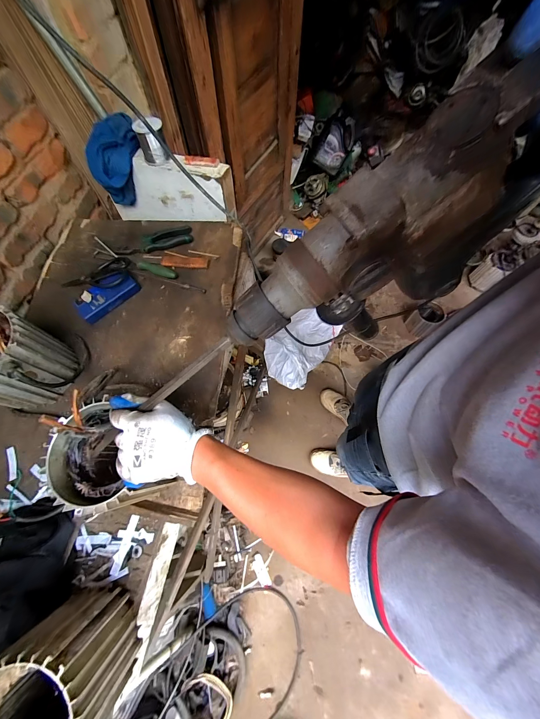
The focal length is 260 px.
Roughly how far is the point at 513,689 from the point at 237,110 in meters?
1.07

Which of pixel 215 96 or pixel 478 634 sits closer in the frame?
pixel 478 634

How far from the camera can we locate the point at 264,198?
1161 millimetres

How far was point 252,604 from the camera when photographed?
3.300 ft

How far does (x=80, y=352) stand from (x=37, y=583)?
0.37 metres

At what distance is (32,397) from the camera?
460mm

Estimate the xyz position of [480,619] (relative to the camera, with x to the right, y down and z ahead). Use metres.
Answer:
(0.099, 0.122, 0.124)

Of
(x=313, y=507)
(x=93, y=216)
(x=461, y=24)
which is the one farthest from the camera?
(x=461, y=24)

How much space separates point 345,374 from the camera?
1344mm

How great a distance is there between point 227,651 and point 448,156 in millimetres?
1433

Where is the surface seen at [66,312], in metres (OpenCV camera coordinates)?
(-0.435, -0.101, 0.565)

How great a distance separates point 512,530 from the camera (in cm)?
15.3

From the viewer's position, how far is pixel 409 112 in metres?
1.20

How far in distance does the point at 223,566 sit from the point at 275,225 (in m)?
1.55

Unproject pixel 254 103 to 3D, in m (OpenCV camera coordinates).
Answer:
(-0.046, -0.756, 0.779)

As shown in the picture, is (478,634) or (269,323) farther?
(269,323)

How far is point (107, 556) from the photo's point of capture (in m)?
0.42

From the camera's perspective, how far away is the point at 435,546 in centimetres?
16.2

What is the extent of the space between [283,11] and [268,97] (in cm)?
16.8

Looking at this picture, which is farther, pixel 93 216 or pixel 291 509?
pixel 93 216

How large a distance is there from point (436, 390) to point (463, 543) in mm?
213

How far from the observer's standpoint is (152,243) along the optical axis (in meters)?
0.62

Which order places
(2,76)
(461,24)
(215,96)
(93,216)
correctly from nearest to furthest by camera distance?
(2,76) → (215,96) → (93,216) → (461,24)
